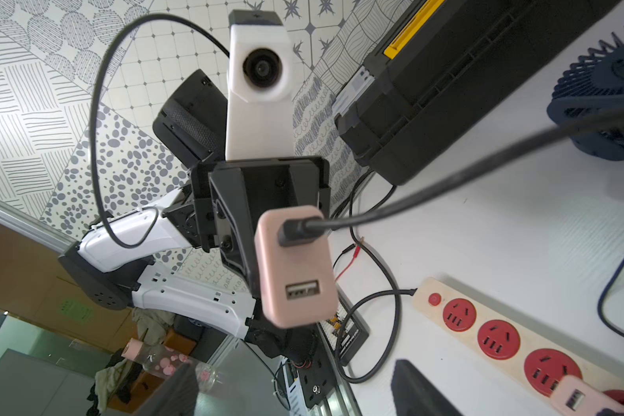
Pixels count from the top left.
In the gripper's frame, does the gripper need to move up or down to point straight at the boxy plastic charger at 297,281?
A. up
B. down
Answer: A.
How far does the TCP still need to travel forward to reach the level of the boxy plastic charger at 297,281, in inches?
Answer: 0.6in
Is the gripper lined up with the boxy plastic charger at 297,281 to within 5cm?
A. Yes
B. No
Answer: A.
